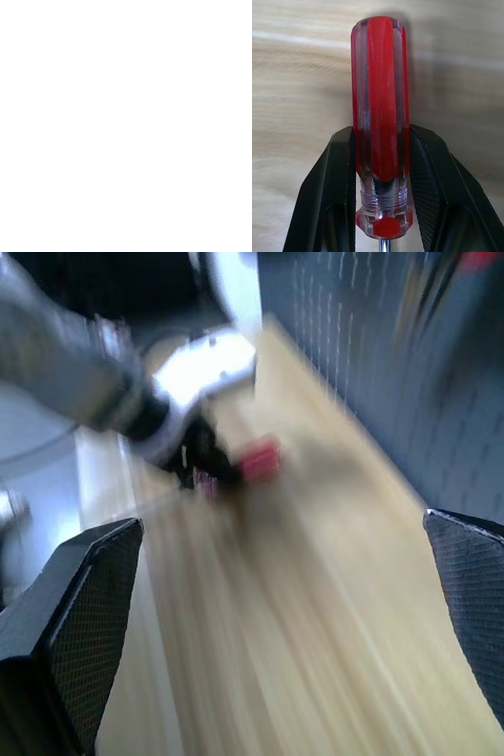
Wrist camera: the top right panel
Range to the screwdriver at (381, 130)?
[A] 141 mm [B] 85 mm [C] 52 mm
[B] 85 mm
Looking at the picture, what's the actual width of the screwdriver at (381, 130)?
22 mm
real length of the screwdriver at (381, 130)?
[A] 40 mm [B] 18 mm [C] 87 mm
[C] 87 mm
